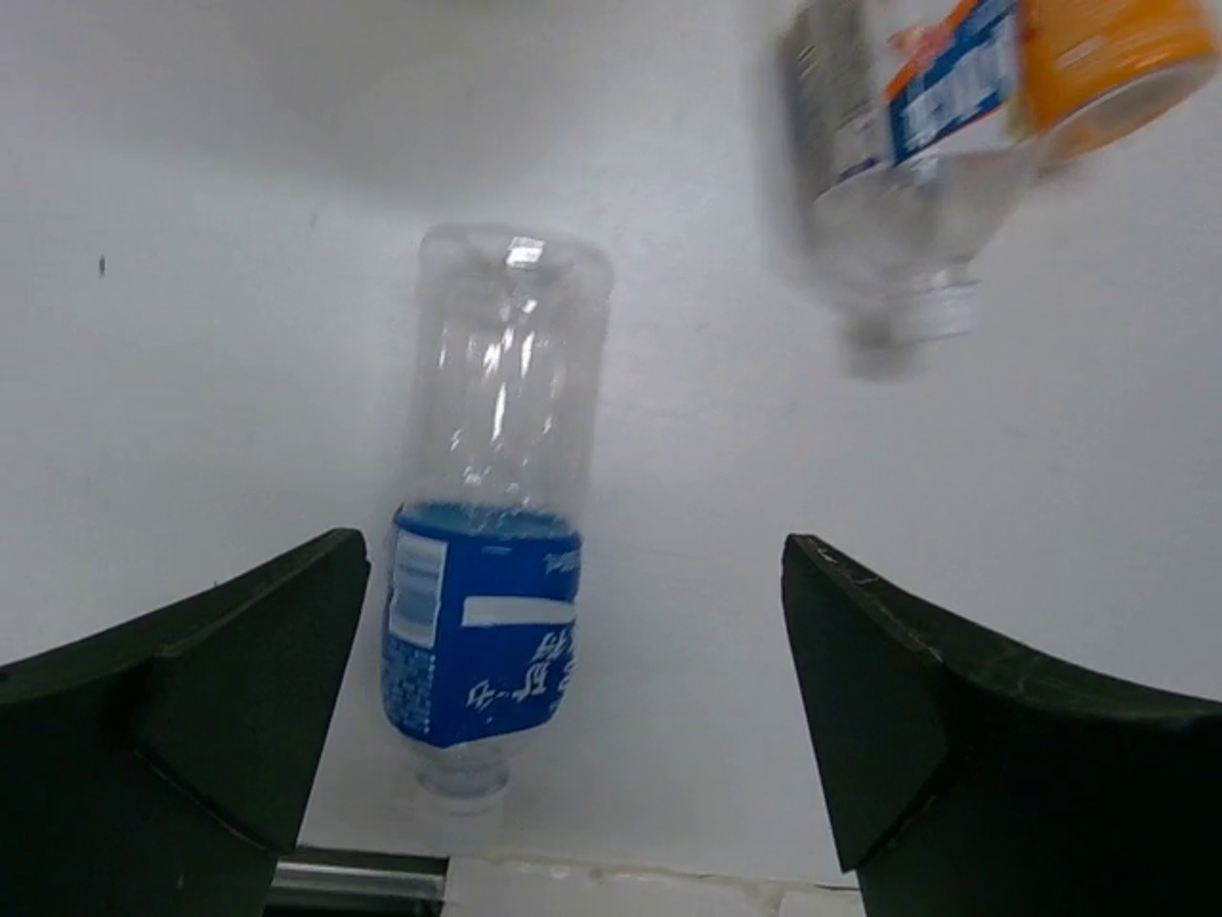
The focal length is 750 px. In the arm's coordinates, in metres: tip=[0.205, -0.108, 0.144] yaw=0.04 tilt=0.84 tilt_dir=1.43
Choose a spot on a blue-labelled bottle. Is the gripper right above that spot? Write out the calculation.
Blue-labelled bottle: pixel (485, 539)
Spot straight below the gripper: (513, 485)
Offset right in the picture ≈ -0.013 m
Offset up in the picture ≈ -0.010 m
Picture right, in the arm's axes = (cos(yaw), sin(yaw)) = (cos(0.04), sin(0.04)) = (0.999, 0.040)
Picture up, in the arm's axes = (-sin(yaw), cos(yaw)) = (-0.040, 0.999)
Move = offset right × picture right + offset up × picture up = -0.013 × (0.999, 0.040) + (-0.010) × (-0.040, 0.999) = (-0.013, -0.011) m
New position = tip + move = (0.205, -0.108) + (-0.013, -0.011) = (0.192, -0.119) m
Distance to move = √((-0.013)² + (-0.011)²) = 0.017 m
Lined up (within 0.02 m)? 0.017 < 0.02, so yes
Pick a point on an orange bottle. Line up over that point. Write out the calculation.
Orange bottle: pixel (1110, 65)
Spot straight below the gripper: (513, 485)
Offset right in the picture ≈ 0.190 m
Offset up in the picture ≈ 0.142 m
Picture right, in the arm's axes = (cos(yaw), sin(yaw)) = (cos(0.04), sin(0.04)) = (0.999, 0.040)
Picture up, in the arm's axes = (-sin(yaw), cos(yaw)) = (-0.040, 0.999)
Move = offset right × picture right + offset up × picture up = 0.190 × (0.999, 0.040) + 0.142 × (-0.040, 0.999) = (0.184, 0.149) m
New position = tip + move = (0.205, -0.108) + (0.184, 0.149) = (0.389, 0.041) m
Distance to move = √(0.184² + 0.149²) = 0.237 m
Lined up before moving (within 0.02 m)? 0.237 ≥ 0.02, so no
